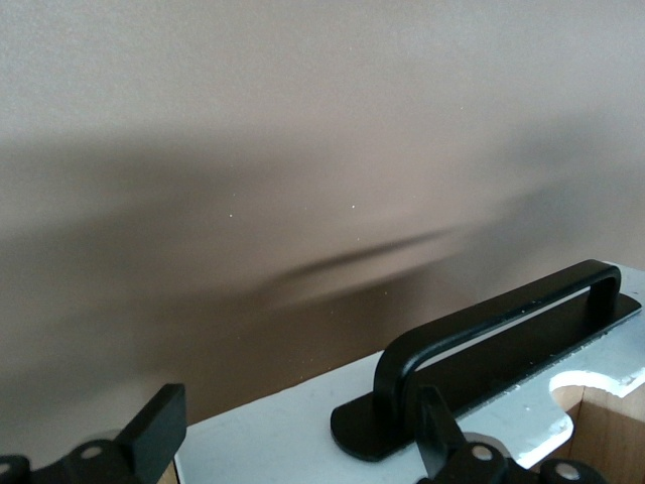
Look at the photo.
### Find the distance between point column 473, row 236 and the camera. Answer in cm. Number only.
39.5

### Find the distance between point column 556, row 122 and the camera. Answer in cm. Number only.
40.7

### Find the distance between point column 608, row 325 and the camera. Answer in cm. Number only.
21.1

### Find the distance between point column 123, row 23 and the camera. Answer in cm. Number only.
19.8

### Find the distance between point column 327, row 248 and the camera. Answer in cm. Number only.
30.7

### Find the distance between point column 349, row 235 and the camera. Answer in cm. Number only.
31.4

